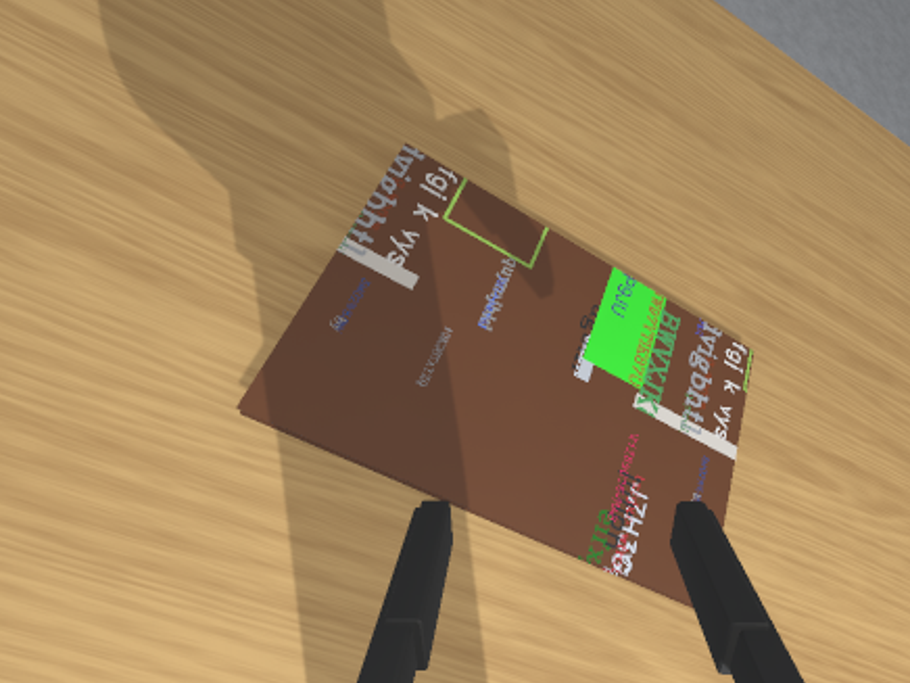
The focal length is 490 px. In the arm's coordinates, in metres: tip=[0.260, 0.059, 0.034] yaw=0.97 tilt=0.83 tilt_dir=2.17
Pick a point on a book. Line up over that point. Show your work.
Book: pixel (510, 377)
Where the gripper would land, going straight down: (480, 535)
Gap right in the image ~ 0.009 m
Gap up in the image ~ 0.072 m
Image right, in the arm's axes = (cos(yaw), sin(yaw)) = (cos(0.97), sin(0.97)) = (0.565, 0.825)
Image up, in the arm's axes = (-sin(yaw), cos(yaw)) = (-0.825, 0.565)
Move = gap right * image right + gap up * image up = 0.009 * (0.565, 0.825) + 0.072 * (-0.825, 0.565) = (-0.054, 0.048) m
New position = tip + move = (0.260, 0.059) + (-0.054, 0.048) = (0.206, 0.107) m
Distance to move = sqrt((-0.054)**2 + 0.048**2) = 0.072 m
Lined up already (within 0.02 m)? 0.072 >= 0.02, so no
